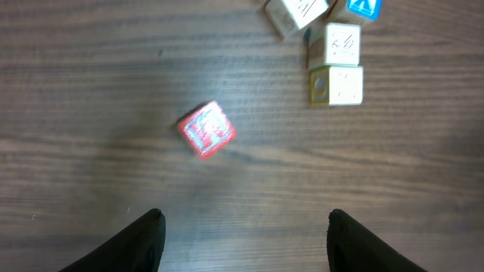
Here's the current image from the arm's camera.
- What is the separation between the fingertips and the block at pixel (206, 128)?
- Approximately 3.3 inches
